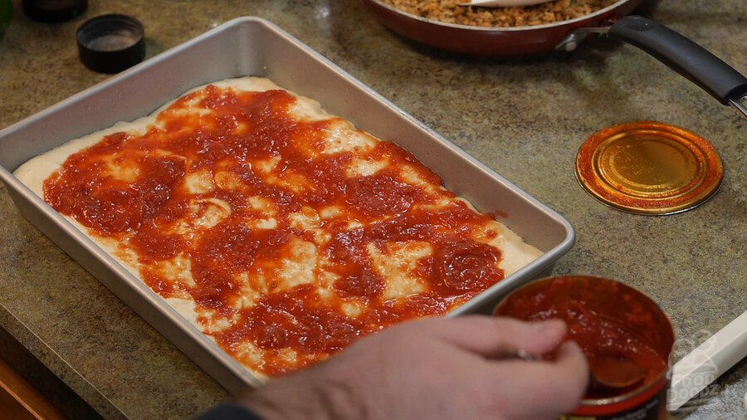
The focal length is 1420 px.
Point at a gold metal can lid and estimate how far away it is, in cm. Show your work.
Position in the image: (648, 168)
Endpoints: (577, 163), (723, 173)
Size in pixels = sqrt((723 - 577)**2 + (173 - 163)**2) = 146 px
Real size ~ 9.9 cm
Depth = focal length * real size / size in pixels = 1420 * 9.9 / 146 = 96.3 cm
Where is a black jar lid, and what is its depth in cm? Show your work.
Position in the image: (111, 42)
Endpoints: (78, 46), (144, 39)
Size in pixels = sqrt((144 - 78)**2 + (46 - 39)**2) = 66 px
Real size ~ 4.9 cm
Depth = focal length * real size / size in pixels = 1420 * 4.9 / 66 = 105.4 cm
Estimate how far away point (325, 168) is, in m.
0.939
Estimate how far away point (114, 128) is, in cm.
96.8
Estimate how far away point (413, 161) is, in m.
0.939
